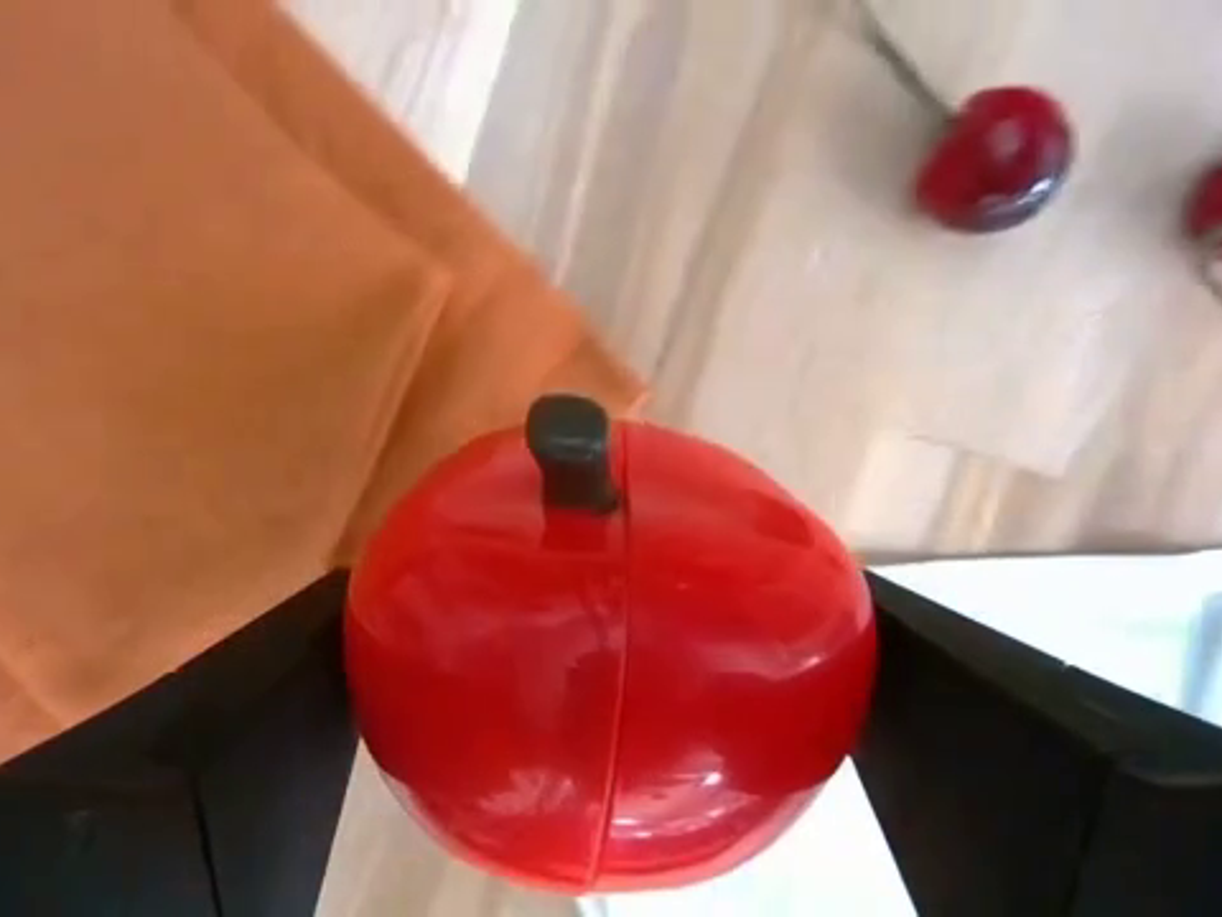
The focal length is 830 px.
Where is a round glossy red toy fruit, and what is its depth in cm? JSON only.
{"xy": [614, 640], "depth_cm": 7.7}
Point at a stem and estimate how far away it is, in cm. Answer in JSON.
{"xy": [897, 59], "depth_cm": 15.1}
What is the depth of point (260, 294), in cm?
14.5
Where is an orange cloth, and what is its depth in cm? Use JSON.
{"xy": [77, 317], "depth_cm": 14.6}
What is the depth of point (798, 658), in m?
0.079
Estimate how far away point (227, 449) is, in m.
0.150
